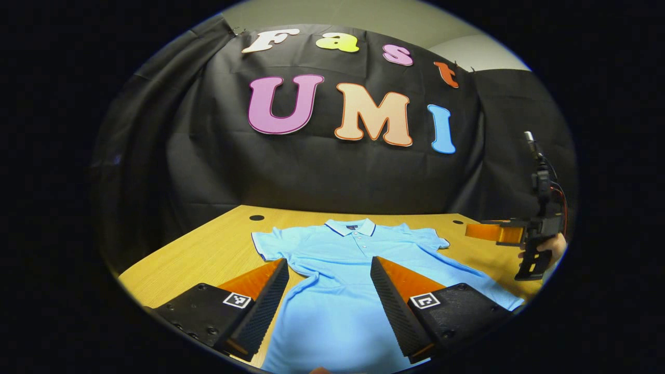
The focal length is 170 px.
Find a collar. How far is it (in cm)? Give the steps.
Position in the image: (366, 229)
Opposite edges: (329, 227), (375, 227)
Size in pixels = 375 - 329 = 46 px
Physical size ≈ 14.6 cm
Depth = focal length * physical size / size in pixels = 170 * 14.6 / 46 = 54.0 cm
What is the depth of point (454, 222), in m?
0.534
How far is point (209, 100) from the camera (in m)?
0.489
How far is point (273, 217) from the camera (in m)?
0.539
